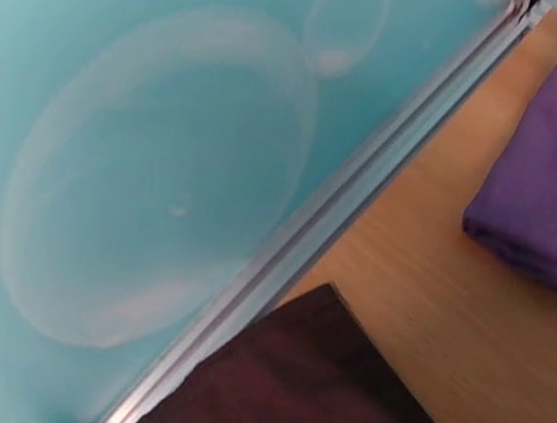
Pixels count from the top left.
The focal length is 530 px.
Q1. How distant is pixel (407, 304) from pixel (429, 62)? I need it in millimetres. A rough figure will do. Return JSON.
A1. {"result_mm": 274}

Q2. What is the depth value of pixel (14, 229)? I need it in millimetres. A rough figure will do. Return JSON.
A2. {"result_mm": 279}

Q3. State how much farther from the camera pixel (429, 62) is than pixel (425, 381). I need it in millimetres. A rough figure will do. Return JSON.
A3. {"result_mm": 155}

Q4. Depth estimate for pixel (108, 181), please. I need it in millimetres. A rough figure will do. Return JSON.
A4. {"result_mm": 318}

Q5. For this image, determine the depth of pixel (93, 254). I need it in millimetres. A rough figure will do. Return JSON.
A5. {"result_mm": 343}

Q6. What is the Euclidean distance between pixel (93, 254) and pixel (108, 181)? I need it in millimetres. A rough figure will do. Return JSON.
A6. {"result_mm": 58}

